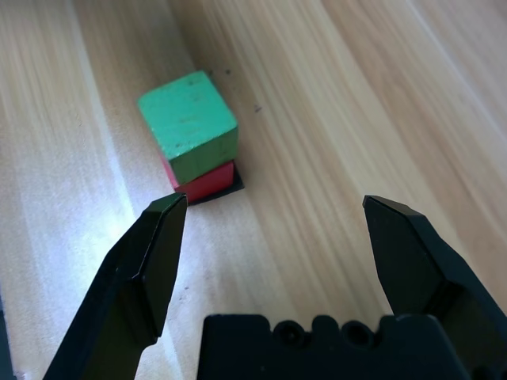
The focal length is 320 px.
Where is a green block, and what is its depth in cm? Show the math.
Position in the image: (192, 124)
Endpoints: (171, 83), (215, 167)
Size in pixels = sqrt((215 - 171)**2 + (167 - 83)**2) = 95 px
Real size ~ 5.1 cm
Distance = focal length * real size / size in pixels = 320 * 5.1 / 95 = 17.2 cm
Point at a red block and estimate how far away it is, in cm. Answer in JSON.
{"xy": [217, 180], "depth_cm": 20.8}
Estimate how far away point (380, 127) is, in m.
0.258
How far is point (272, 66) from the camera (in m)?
0.273
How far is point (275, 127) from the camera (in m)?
0.251
